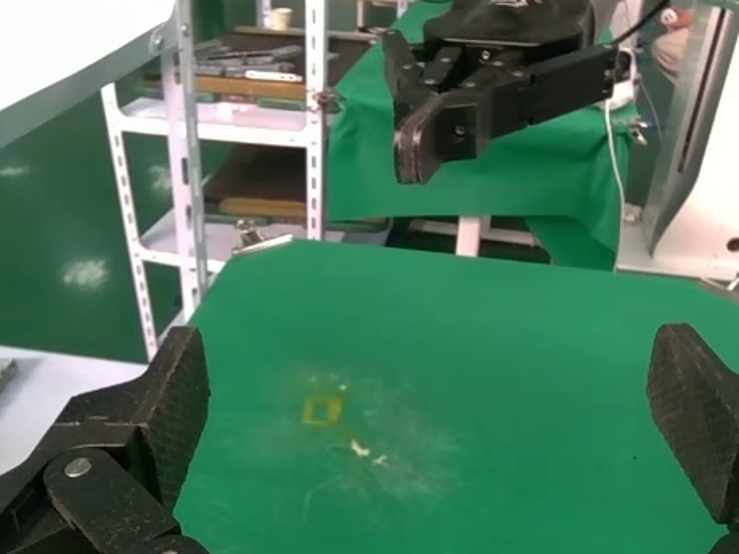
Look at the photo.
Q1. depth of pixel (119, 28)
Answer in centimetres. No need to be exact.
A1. roughly 55 centimetres

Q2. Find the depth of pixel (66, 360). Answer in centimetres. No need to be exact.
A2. roughly 77 centimetres

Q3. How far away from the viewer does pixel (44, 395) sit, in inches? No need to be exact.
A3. roughly 28 inches

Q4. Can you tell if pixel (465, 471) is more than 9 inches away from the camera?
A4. yes

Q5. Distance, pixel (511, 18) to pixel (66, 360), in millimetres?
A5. roughly 622 millimetres

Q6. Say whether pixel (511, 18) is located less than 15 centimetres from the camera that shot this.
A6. no

